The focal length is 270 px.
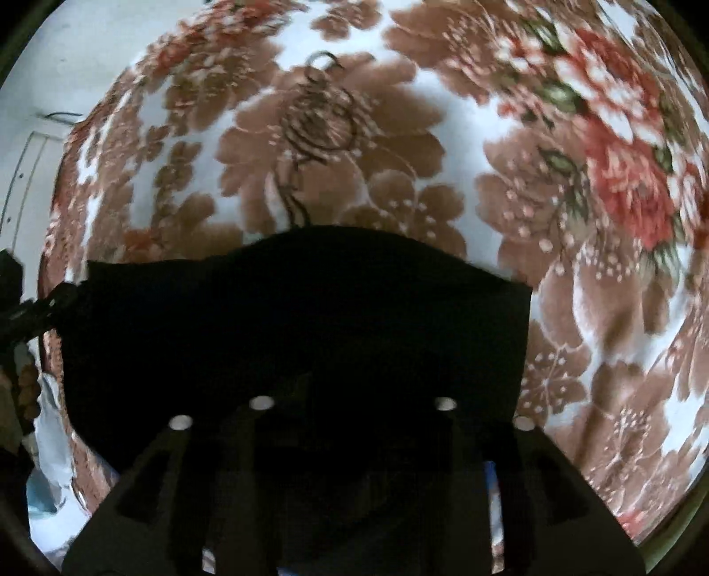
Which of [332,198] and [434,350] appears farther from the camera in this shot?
[332,198]

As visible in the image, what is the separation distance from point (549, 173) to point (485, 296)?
12.3 centimetres

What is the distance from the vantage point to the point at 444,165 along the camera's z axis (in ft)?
0.598

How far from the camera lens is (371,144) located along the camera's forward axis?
19.7 cm

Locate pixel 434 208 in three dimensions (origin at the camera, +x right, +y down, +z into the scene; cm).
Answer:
(5.7, -5.6, 18.2)

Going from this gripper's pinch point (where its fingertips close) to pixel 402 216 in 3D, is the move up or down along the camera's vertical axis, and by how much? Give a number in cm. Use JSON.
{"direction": "up", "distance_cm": 8.7}

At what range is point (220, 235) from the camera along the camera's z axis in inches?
8.77

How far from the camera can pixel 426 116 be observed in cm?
18.6

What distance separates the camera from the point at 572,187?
153 millimetres

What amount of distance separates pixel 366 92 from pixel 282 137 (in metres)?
0.087

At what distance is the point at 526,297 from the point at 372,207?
0.125m

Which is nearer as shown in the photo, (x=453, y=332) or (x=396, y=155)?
(x=453, y=332)

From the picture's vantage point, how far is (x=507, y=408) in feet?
0.430

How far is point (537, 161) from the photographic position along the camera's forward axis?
0.162m

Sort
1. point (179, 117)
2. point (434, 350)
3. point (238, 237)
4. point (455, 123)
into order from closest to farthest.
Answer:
point (434, 350) → point (455, 123) → point (238, 237) → point (179, 117)

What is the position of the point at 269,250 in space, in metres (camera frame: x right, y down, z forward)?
(-0.045, -0.020, 0.140)

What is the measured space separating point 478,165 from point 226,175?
225mm

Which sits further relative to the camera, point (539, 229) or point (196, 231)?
point (196, 231)

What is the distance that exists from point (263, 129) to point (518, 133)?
0.232 m

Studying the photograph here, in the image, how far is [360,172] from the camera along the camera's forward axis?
0.648 ft

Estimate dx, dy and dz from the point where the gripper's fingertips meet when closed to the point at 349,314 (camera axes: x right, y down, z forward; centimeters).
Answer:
(-0.3, -2.2, 1.4)

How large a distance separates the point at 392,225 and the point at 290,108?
6.36 inches

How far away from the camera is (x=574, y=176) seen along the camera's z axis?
153 millimetres

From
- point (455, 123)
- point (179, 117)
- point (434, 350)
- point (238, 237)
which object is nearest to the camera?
point (434, 350)

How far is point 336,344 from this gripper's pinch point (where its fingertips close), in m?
0.015

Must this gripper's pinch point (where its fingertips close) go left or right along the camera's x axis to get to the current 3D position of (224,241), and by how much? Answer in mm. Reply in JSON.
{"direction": "left", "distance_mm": 116}

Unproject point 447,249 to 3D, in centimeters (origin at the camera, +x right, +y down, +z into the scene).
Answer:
(6.4, -2.6, 17.7)
